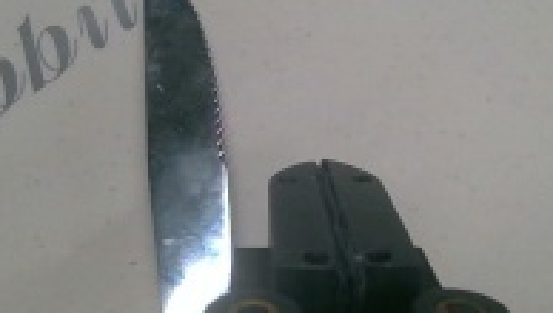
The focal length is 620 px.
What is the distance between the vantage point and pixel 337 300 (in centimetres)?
7.4

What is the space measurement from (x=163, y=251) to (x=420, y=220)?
0.170 ft

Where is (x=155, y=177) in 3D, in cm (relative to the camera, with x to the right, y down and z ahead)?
(-2.4, 0.4, 12.3)

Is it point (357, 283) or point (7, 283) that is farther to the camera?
point (7, 283)

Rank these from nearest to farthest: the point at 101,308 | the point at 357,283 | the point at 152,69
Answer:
the point at 357,283, the point at 101,308, the point at 152,69

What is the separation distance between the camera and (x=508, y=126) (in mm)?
138

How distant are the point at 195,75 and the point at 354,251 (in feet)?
0.229

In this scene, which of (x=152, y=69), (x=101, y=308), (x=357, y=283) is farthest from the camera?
(x=152, y=69)

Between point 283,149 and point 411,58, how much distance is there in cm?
3.8

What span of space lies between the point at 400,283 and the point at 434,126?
0.068 metres

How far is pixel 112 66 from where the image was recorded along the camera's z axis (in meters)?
0.134

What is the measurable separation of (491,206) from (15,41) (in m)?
0.108

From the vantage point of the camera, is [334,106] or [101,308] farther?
[334,106]

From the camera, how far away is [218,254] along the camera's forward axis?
10.1 cm

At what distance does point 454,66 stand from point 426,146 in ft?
0.072

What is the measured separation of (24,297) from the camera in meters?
0.113

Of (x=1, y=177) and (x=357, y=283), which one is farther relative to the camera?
(x=1, y=177)

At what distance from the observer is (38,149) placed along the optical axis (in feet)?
0.409

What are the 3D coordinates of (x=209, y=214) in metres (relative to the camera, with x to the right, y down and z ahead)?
(-0.012, 0.010, 0.109)

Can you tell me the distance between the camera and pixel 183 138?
0.418ft

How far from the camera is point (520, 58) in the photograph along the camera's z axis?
145mm

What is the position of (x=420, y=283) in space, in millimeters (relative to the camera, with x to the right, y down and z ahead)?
(17, 15, 75)

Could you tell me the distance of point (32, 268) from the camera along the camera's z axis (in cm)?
11.5
